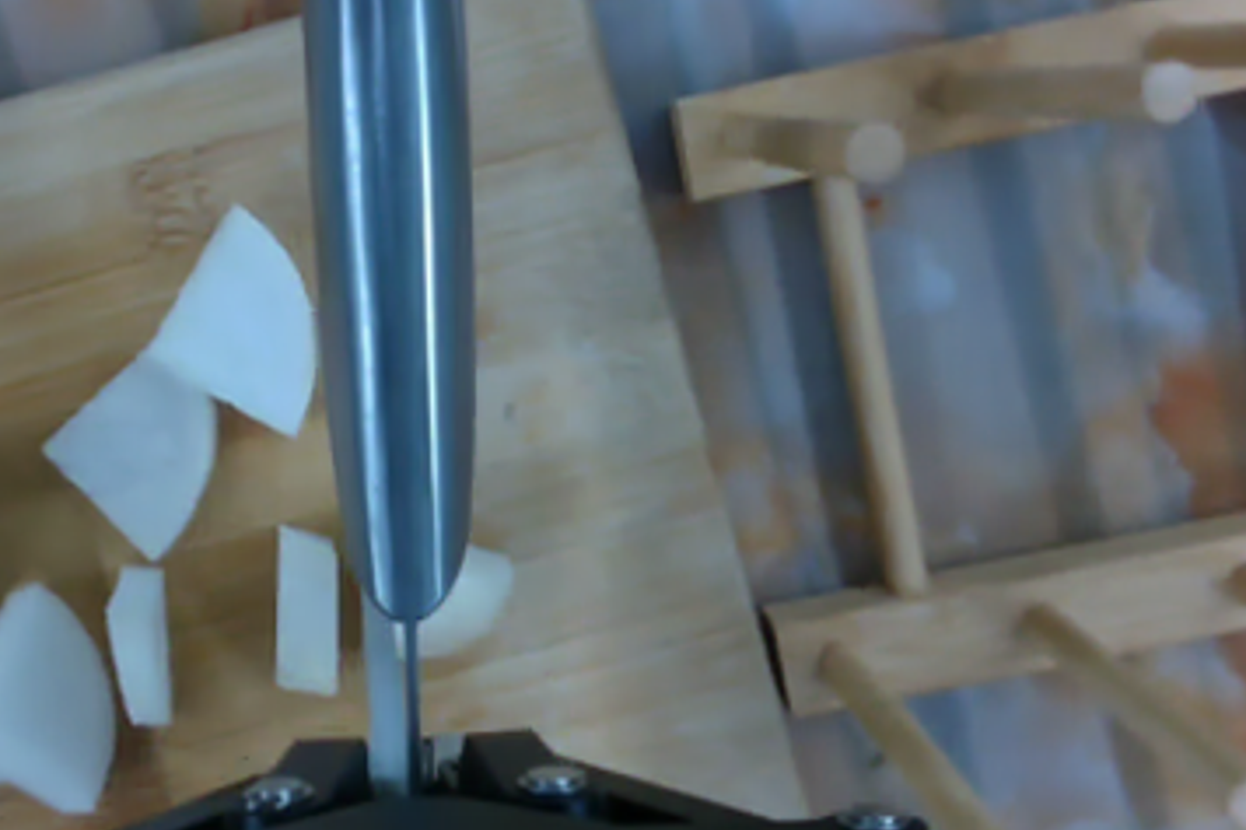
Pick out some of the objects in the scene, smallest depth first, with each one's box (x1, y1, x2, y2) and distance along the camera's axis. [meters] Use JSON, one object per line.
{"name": "white vegetable piece", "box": [108, 567, 172, 728], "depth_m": 0.302}
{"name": "white vegetable piece", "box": [147, 207, 315, 438], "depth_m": 0.314}
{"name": "white vegetable piece", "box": [42, 357, 217, 560], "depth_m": 0.317}
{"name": "white vegetable piece", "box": [276, 525, 340, 697], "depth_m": 0.321}
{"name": "white vegetable piece", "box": [416, 546, 514, 658], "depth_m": 0.328}

